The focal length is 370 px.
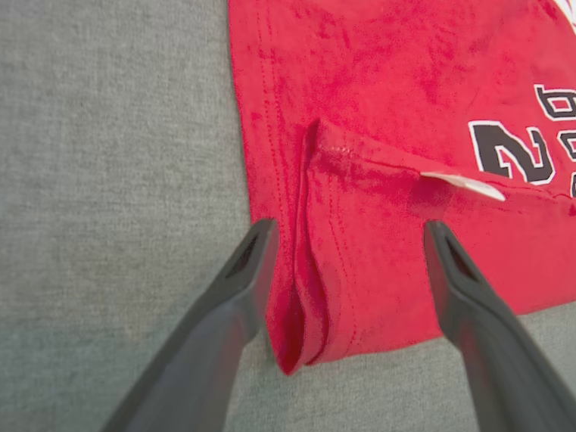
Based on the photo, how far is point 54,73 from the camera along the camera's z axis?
0.14 meters

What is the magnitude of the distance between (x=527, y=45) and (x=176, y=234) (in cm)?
27.1

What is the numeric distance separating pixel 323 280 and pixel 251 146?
6.3 centimetres

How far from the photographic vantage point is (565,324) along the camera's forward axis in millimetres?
238

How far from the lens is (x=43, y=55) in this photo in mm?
135

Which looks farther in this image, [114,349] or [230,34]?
[230,34]

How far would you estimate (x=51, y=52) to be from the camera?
0.14m

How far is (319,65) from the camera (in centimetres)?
17.6

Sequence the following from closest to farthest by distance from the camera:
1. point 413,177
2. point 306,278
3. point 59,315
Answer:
point 59,315 → point 306,278 → point 413,177

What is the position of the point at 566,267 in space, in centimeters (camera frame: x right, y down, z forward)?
(19.2, 3.6, 23.3)

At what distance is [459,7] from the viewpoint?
20.4 centimetres

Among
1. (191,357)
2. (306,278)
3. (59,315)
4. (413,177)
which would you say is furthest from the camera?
(413,177)

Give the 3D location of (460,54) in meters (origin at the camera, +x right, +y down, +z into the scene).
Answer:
(0.102, -0.097, 0.208)

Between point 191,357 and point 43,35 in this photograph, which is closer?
point 191,357

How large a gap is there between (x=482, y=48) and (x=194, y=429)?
0.822 feet

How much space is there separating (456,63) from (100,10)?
18.1 centimetres

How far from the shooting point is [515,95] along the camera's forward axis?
0.24 meters

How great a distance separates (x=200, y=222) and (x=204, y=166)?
22 mm

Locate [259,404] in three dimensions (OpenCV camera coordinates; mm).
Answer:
(-11, 76, 151)

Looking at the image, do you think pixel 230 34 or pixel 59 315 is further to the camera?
pixel 230 34

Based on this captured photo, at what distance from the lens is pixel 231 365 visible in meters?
0.08

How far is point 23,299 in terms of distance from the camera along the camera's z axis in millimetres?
125

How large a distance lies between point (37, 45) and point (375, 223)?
14.7 centimetres
